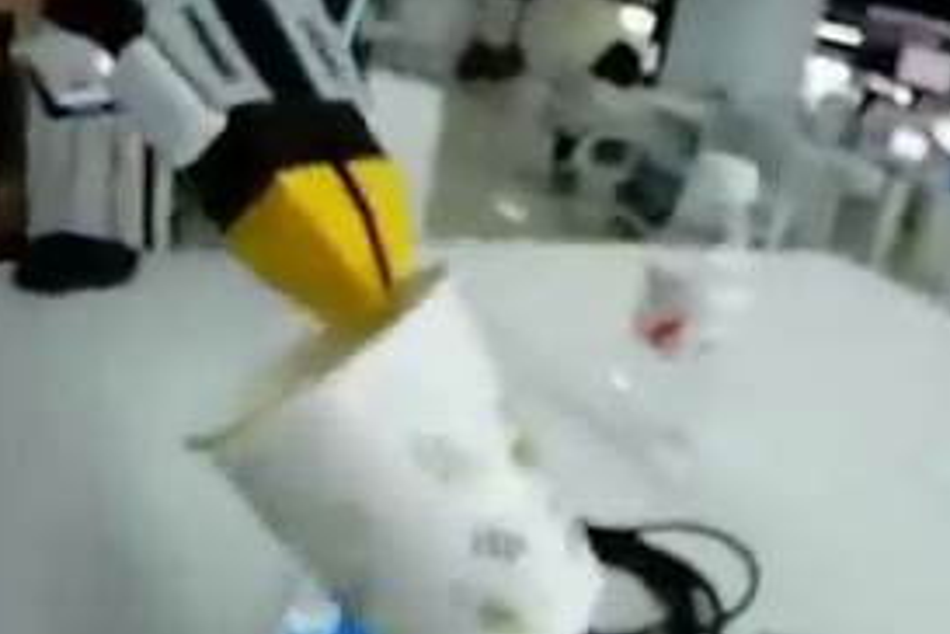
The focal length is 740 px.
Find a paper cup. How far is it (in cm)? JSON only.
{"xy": [377, 451], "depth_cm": 14.5}
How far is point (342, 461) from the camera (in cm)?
14.3
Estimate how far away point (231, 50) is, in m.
0.171
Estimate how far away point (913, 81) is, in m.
2.807
